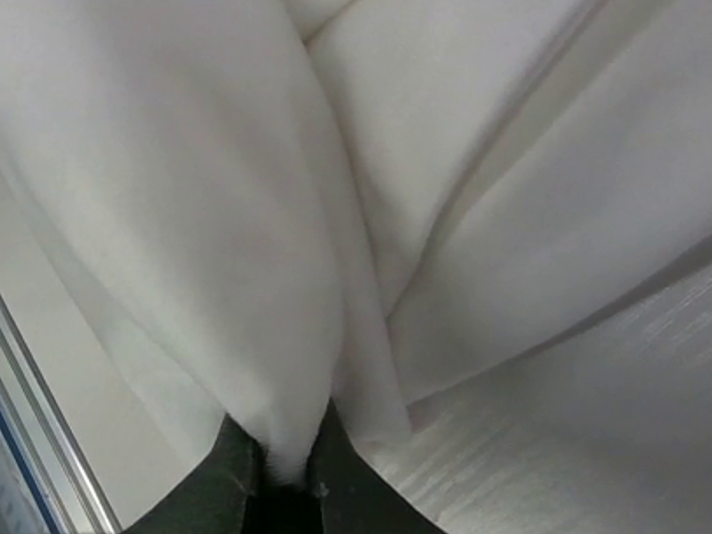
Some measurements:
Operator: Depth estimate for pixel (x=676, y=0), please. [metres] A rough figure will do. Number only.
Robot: 0.11
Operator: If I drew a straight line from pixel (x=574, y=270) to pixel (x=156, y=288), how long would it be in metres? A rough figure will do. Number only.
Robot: 0.08
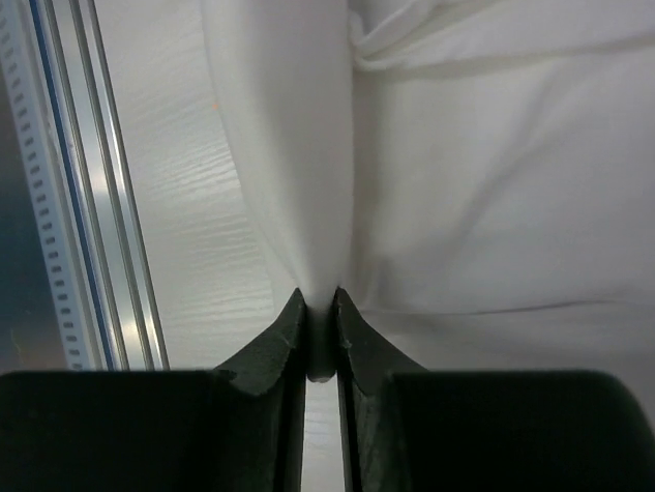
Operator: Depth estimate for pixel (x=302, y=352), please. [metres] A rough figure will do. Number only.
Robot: 0.09
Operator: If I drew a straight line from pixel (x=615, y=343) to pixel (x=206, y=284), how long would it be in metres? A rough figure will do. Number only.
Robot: 0.18
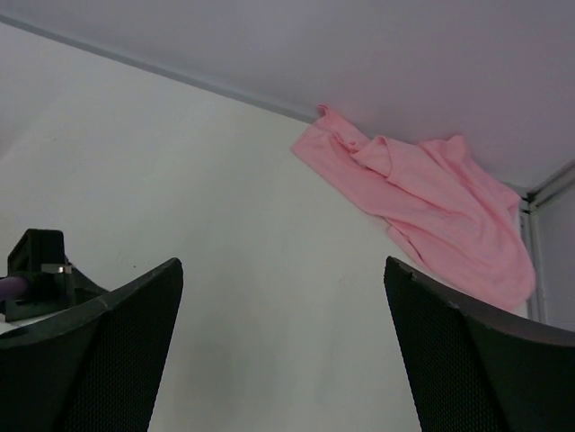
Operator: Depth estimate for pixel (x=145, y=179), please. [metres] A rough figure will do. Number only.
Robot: 0.53
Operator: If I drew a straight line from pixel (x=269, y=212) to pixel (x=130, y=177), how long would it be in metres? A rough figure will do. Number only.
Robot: 0.22
